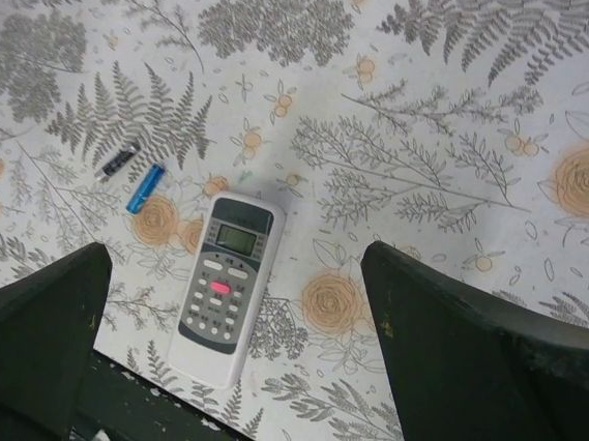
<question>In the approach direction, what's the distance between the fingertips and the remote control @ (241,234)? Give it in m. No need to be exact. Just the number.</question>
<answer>0.10</answer>
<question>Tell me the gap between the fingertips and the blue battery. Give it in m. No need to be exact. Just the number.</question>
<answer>0.21</answer>
